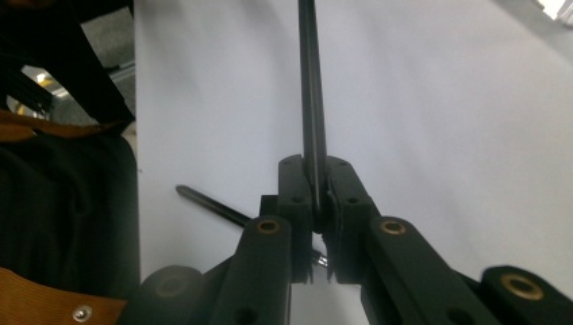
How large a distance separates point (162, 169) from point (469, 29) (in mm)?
240

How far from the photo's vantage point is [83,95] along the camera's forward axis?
1.499 feet

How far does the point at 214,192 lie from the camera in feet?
0.620

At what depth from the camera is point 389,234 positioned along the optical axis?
6.7 centimetres

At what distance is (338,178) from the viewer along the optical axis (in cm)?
9.1

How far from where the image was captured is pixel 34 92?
1222 millimetres

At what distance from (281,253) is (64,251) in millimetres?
235

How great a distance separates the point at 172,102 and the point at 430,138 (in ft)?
0.624

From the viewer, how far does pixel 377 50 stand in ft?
0.709

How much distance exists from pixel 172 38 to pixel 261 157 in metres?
0.163

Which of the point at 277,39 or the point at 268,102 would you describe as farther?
the point at 277,39

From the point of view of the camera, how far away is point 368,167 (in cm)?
17.7

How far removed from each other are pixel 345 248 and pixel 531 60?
20.0 cm

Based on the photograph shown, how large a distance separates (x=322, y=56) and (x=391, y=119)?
0.076m

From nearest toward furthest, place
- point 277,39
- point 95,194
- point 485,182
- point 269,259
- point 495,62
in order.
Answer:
point 269,259 → point 485,182 → point 495,62 → point 277,39 → point 95,194

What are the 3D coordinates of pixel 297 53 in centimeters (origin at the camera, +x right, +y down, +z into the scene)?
(0.9, -8.5, 23.1)

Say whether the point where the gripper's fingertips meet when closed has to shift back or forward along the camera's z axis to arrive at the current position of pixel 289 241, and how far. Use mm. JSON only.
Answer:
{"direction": "back", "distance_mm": 47}

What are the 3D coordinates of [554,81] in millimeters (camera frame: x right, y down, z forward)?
(164, -49, 178)

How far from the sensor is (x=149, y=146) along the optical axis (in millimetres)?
217

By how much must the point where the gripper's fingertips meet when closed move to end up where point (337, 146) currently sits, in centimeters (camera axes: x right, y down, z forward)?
(2.4, -1.6, 7.5)

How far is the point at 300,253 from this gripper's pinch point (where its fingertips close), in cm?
3.9

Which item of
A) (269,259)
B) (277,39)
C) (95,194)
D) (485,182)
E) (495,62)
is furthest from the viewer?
(95,194)

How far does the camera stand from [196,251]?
17.3 cm

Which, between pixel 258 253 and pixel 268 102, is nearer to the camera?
pixel 258 253

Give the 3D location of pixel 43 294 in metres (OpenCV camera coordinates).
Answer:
(-0.167, 0.091, 0.201)

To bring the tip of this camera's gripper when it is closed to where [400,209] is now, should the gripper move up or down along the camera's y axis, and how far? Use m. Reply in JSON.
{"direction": "down", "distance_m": 0.020}

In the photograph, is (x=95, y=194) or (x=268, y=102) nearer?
(x=268, y=102)
